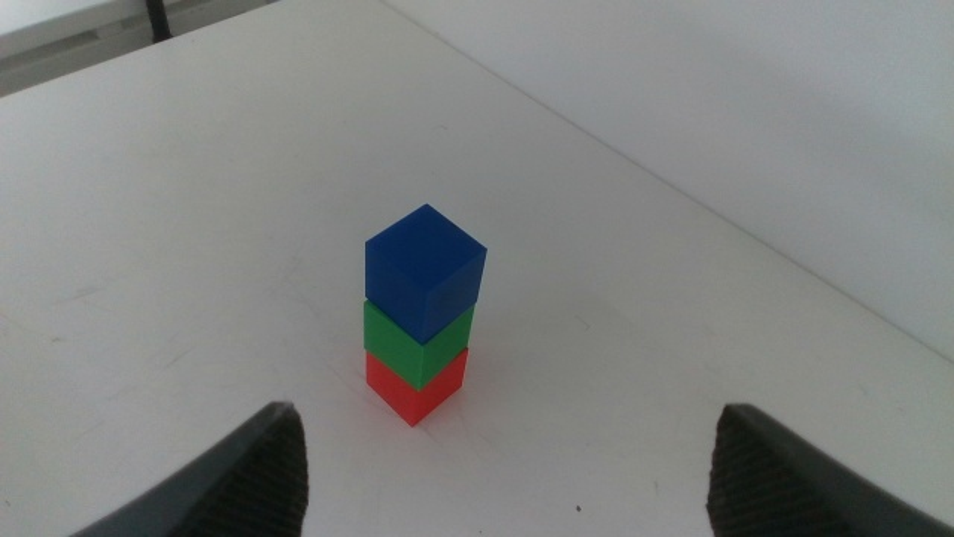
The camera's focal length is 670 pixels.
<question>Estimate how much forward motion is left before the fingertips come level with the green cube at (415, 360).
[a] 64.6 centimeters
[b] 17.6 centimeters
[c] 27.1 centimeters
[d] 41.9 centimeters</question>
<answer>[c]</answer>
<question>If we only count the gripper's forward direction, how far is the blue cube at (425, 258) from the fingertips?
[a] 25.5 centimeters
[b] 12.2 centimeters
[c] 5.8 centimeters</question>
<answer>[a]</answer>
<question>Is the blue cube at (425, 258) left or right of the robot hand?
[a] right
[b] left</question>
<answer>[b]</answer>
<question>Is the green cube at (415, 360) left or right of the gripper, and by how much?
[a] right by 4.6 centimeters
[b] left by 4.6 centimeters</question>
<answer>[b]</answer>
